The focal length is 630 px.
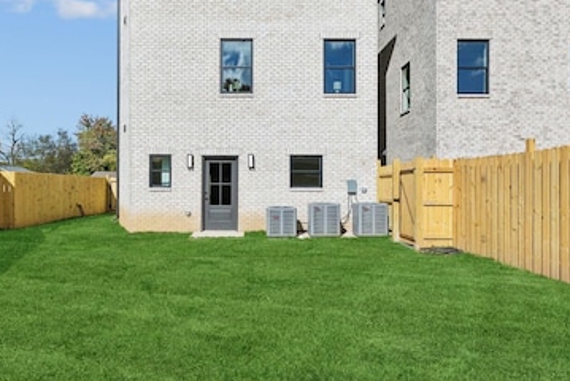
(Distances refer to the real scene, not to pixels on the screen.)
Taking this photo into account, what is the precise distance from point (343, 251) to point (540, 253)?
431 centimetres

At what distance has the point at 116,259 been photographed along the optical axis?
11.6 meters

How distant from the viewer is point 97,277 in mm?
9584

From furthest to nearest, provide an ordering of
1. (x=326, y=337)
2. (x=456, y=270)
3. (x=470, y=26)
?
(x=470, y=26)
(x=456, y=270)
(x=326, y=337)

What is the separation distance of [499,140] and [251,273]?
10.2 m

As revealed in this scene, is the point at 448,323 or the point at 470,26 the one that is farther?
the point at 470,26

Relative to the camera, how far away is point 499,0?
17.2 meters

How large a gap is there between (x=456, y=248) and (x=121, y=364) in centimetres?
920

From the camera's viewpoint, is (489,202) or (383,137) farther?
(383,137)

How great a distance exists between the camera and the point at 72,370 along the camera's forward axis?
5.00 metres

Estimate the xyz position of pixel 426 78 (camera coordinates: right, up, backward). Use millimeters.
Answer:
(4006, 3185, -17861)

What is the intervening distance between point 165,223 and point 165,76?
4.27 meters

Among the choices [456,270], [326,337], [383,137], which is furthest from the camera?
[383,137]

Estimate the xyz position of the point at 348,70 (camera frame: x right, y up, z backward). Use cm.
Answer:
(186, 352, -1839)

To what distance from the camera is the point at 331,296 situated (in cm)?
805

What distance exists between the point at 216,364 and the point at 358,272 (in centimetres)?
526

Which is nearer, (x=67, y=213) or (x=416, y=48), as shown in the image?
(x=416, y=48)

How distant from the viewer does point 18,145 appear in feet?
232

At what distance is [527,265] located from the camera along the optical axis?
1009 cm

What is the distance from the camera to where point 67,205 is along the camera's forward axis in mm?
26305

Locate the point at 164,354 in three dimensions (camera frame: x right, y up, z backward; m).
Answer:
(-1.02, -1.38, -5.41)

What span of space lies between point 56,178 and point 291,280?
18.2 meters

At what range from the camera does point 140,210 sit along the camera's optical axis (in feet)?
60.2
